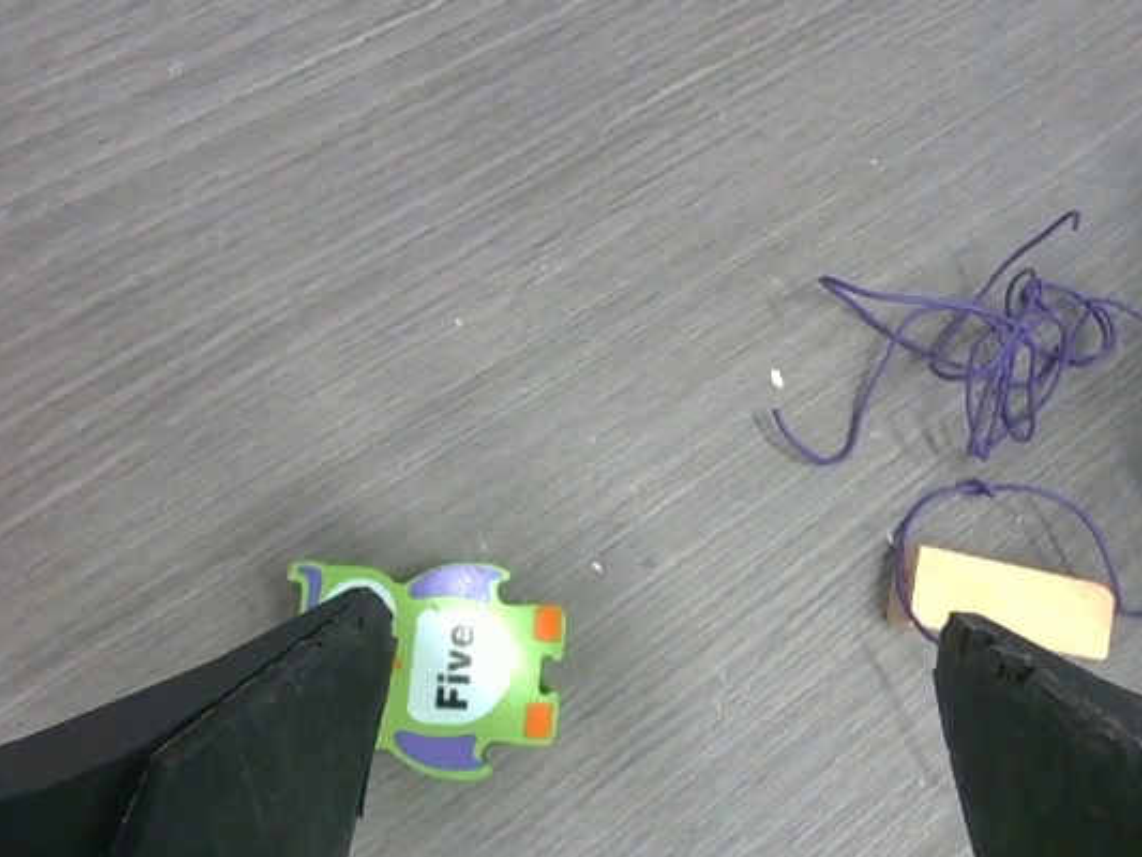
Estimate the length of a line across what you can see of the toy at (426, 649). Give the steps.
Real size ~ 4.9 cm
Edge pixels: (425, 772), (427, 572)
Size in pixels = sqrt((427 - 425)**2 + (772 - 572)**2) = 200 px
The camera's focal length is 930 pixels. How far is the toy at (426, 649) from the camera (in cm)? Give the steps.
Depth = focal length * real size / size in pixels = 930 * 4.9 / 200 = 22.8 cm
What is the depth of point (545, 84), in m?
0.27
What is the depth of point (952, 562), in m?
0.28
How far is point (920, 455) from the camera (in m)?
0.30
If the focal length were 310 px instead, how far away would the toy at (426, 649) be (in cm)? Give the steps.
Depth = focal length * real size / size in pixels = 310 * 4.9 / 200 = 7.6 cm
